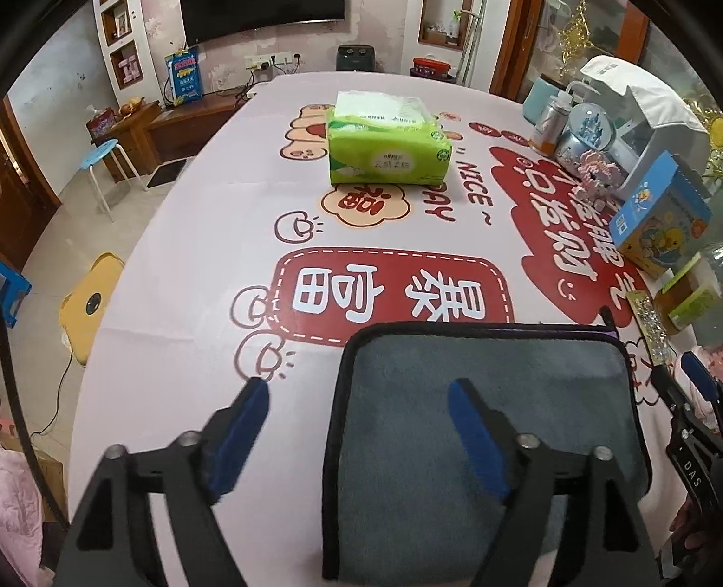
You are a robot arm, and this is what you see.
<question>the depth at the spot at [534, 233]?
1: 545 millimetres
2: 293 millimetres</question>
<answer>2</answer>
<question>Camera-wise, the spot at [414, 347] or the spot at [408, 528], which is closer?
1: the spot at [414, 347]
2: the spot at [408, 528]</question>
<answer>2</answer>
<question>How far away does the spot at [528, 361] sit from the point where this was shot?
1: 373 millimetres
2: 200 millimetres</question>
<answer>2</answer>
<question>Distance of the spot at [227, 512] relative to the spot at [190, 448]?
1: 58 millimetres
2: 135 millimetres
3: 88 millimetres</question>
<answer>2</answer>
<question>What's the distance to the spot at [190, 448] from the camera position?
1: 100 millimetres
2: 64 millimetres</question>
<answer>2</answer>
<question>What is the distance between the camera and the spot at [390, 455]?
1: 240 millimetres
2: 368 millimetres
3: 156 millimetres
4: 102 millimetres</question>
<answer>3</answer>
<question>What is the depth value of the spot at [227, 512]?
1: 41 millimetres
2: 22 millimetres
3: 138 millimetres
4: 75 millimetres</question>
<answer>3</answer>
